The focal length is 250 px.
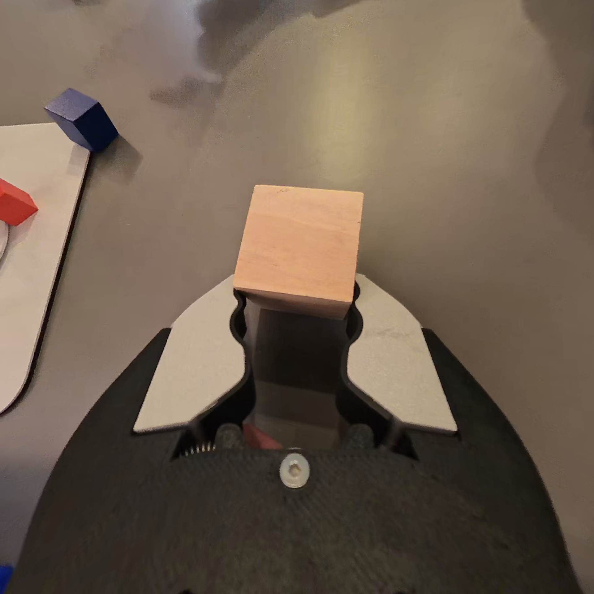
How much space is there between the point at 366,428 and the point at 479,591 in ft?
0.091

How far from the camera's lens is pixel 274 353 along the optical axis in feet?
0.482

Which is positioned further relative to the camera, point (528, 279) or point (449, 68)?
point (449, 68)

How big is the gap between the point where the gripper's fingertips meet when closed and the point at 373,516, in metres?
0.111

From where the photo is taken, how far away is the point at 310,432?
0.135 metres

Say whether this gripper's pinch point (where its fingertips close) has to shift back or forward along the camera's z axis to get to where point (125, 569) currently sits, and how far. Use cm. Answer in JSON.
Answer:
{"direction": "back", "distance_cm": 10.5}

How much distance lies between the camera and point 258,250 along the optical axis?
0.352ft

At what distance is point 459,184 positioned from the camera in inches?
6.30

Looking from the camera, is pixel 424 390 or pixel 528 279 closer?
pixel 424 390

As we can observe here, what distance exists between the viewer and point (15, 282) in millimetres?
173

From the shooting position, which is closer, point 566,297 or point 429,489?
point 429,489

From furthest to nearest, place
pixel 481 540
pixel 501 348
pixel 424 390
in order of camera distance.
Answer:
pixel 501 348
pixel 424 390
pixel 481 540

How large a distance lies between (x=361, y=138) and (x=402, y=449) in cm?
19.0

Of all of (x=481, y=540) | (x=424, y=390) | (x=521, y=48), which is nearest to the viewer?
(x=481, y=540)

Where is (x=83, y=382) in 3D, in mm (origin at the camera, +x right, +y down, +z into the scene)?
(-133, 53, 155)

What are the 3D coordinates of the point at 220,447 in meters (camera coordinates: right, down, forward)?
(-0.017, 0.034, 0.056)

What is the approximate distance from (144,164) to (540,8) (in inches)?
12.60

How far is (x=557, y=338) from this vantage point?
13.3 centimetres

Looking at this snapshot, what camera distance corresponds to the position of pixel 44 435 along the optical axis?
149 millimetres

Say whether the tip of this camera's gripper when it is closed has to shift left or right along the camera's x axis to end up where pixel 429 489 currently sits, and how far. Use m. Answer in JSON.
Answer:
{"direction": "right", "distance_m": 0.025}

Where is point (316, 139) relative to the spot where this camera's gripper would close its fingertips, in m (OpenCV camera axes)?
(0.014, -0.104, 0.038)

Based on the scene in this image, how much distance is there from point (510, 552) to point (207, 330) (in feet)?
0.285

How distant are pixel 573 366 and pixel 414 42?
24.6 centimetres

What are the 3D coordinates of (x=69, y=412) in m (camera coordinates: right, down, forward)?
(-0.138, 0.070, 0.151)

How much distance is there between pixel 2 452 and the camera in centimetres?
14.9

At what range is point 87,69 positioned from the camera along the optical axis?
0.734 ft

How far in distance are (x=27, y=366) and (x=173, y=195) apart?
0.474ft
